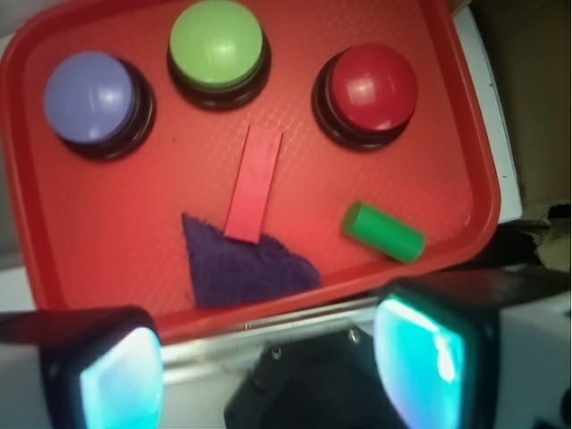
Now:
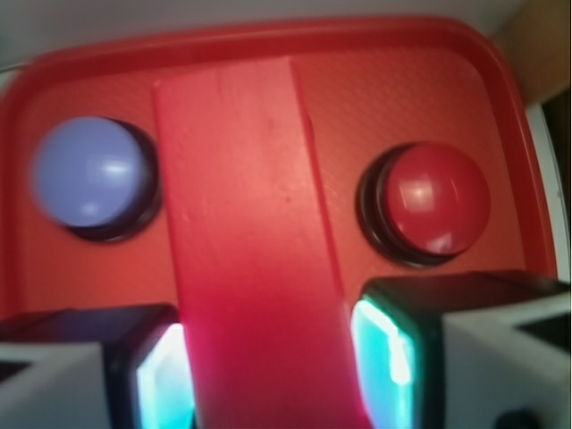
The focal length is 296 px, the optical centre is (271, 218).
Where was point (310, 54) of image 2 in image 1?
out of view
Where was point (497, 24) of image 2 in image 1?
out of view
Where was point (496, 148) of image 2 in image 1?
[429, 50]
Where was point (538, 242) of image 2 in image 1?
[471, 124]
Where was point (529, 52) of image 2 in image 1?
out of view
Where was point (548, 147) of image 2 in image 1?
[480, 47]
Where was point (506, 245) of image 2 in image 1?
[443, 129]
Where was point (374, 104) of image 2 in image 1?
[320, 21]
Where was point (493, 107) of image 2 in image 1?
[425, 15]
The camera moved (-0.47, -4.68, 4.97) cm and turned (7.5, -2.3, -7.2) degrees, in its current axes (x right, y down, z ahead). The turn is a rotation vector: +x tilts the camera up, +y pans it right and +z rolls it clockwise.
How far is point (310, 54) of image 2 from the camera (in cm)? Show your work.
In image 1: out of view, so can't triangulate
Depth: about 22.6 cm
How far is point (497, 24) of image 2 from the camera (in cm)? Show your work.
In image 1: out of view, so can't triangulate
Depth: about 21.7 cm
